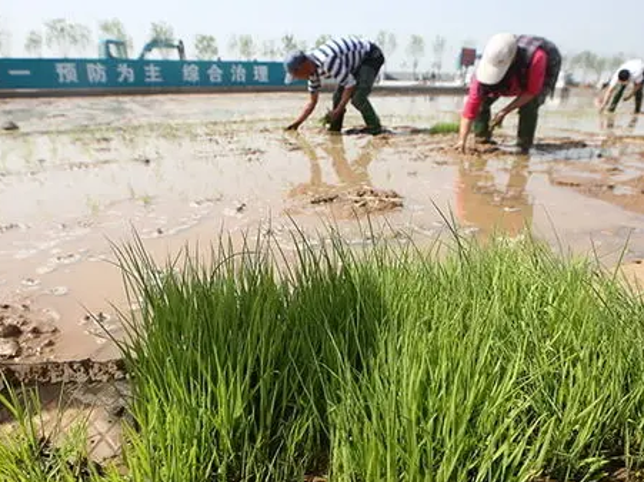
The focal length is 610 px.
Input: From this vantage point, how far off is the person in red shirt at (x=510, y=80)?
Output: 4848 millimeters, roughly.
